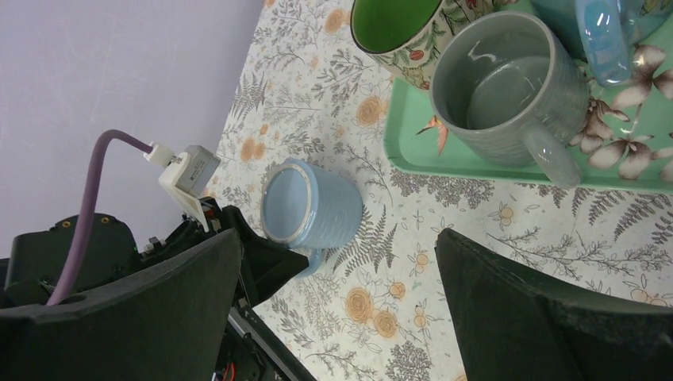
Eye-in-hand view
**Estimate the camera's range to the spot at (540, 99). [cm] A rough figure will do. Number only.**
22

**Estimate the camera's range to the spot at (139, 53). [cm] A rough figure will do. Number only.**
62

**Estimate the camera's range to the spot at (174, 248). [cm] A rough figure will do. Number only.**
31

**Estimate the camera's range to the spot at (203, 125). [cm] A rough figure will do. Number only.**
73

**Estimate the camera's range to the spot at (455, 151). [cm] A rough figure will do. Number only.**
34

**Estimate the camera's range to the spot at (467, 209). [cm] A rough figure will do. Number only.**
33

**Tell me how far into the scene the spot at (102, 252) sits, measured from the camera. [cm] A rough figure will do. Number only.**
23

